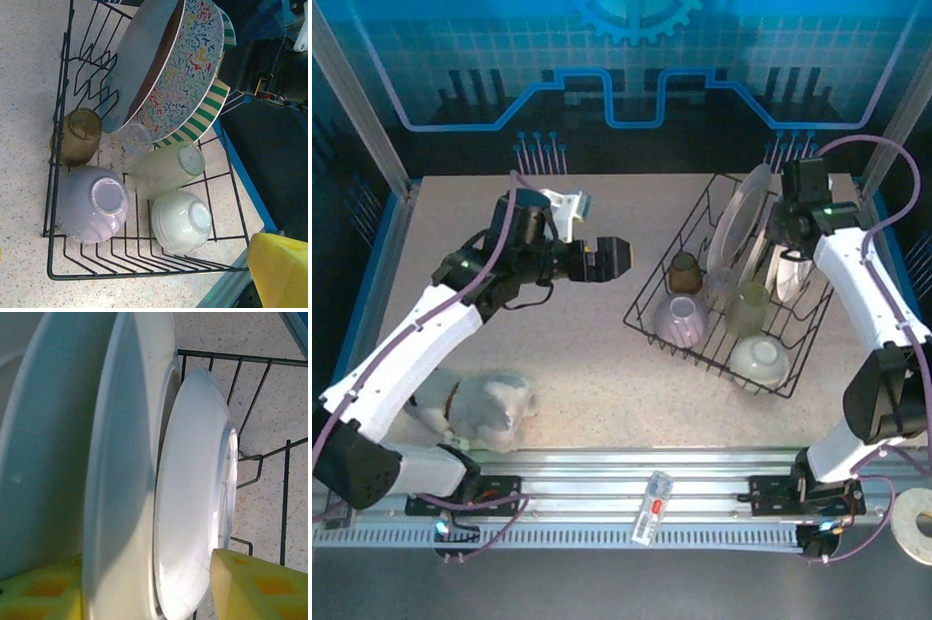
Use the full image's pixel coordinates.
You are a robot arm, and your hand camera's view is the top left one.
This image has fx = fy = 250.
**Tool tip moves 300 millimeters along its heading. Still short of the lilac bowl at pixel x=89, y=204 afterwards?**
No

**Tool tip moves 200 millimeters along its heading. Still short of the pale translucent cup at pixel x=164, y=170 afterwards?**
Yes

**Tool tip moves 200 millimeters along its heading. Still short of the white bowl at pixel x=182, y=220 afterwards?**
Yes

**Tool tip moves 97 millimeters along its heading. Still short of the dish rack at pixel x=54, y=192 afterwards?**
Yes

**Tool tip moves 500 millimeters along its heading. Still short of the brown cup at pixel x=77, y=136 afterwards?**
No

**Is the dish rack at pixel x=54, y=192 positioned to the left or right of the gripper in this frame?**
left

**Is the white bowl at pixel x=182, y=220 on the left or right of the gripper as seen in the photo?**
right

